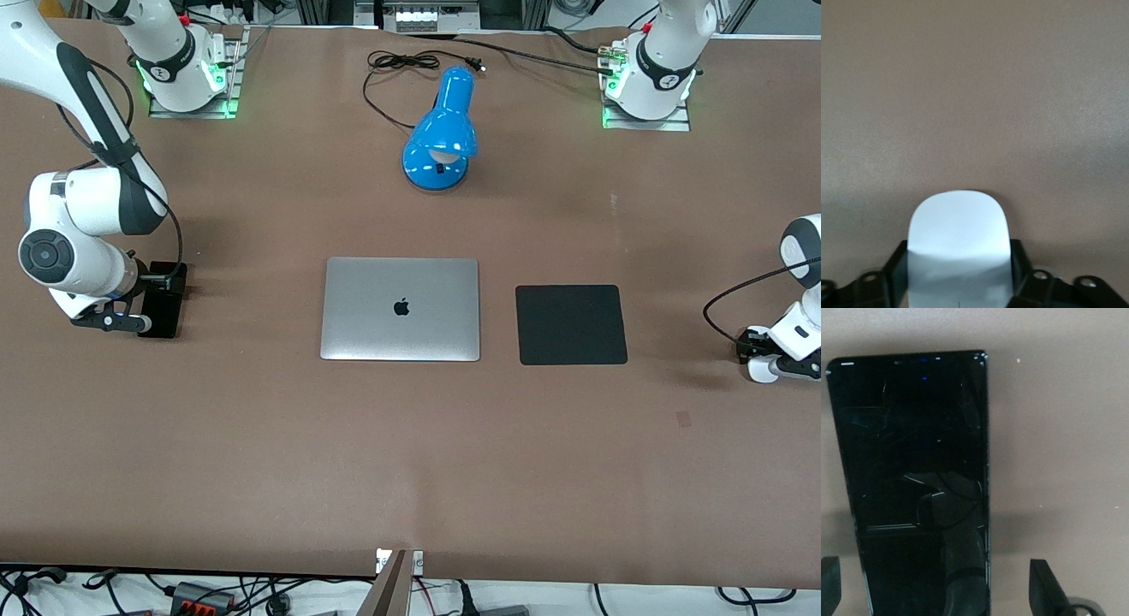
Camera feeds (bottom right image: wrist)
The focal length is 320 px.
planar gripper move to the phone located at (x=915, y=490) (m; positive means right and down):
-0.011, -0.040
distance camera to the phone located at (x=915, y=490) (m):
0.160
